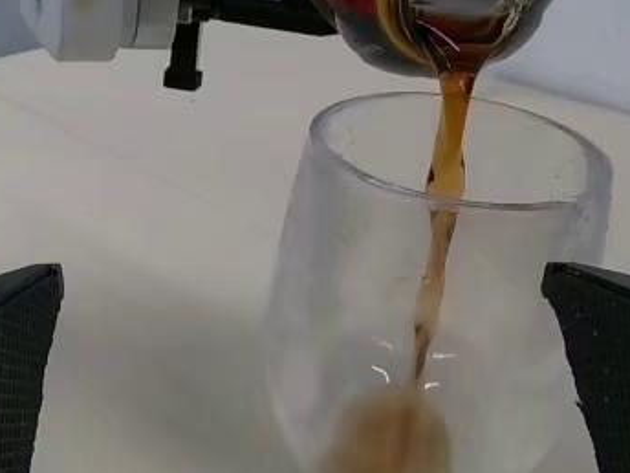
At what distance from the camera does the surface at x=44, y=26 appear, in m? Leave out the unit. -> 0.160
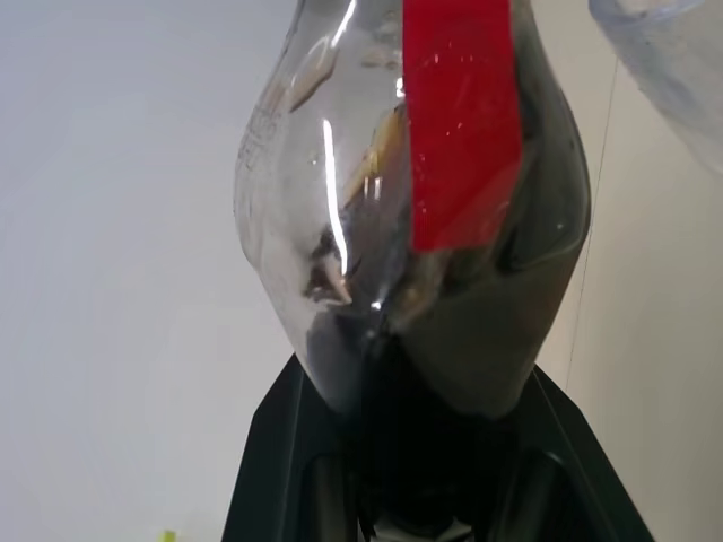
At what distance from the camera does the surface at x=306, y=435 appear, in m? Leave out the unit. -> 0.063
